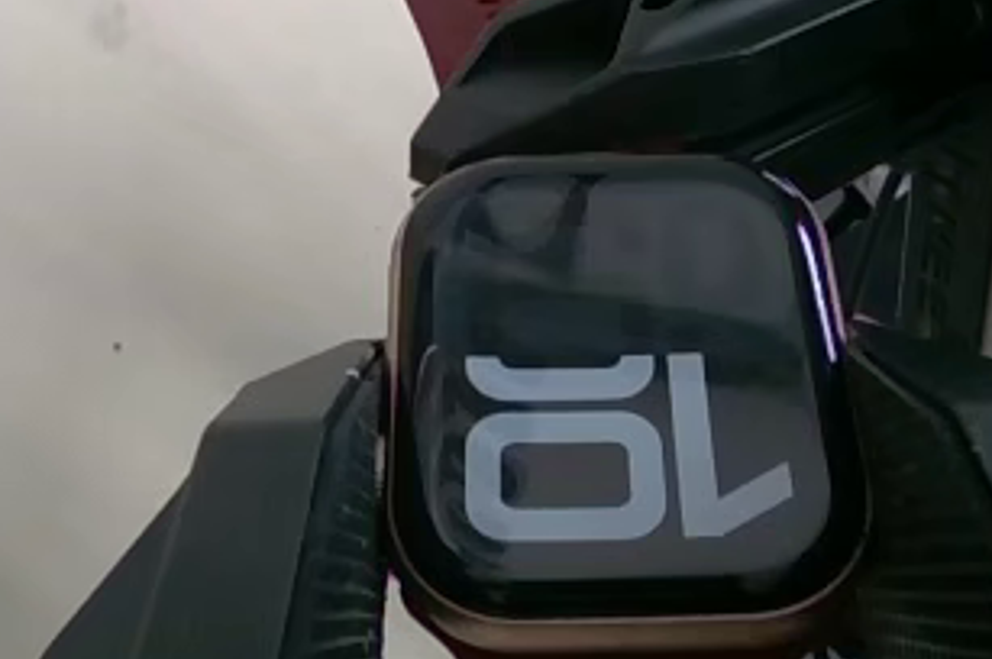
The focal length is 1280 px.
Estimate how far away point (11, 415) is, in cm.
19.1
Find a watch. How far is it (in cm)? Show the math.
Position in the image: (628, 508)
Opposite edges: (405, 591), (844, 591)
Size in pixels = 844 - 405 = 439 px
Physical size: about 2.9 cm
Distance from the camera = focal length * physical size / size in pixels = 1280 * 2.9 / 439 = 8.5 cm
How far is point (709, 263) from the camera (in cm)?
9.8
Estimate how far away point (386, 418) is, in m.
0.10
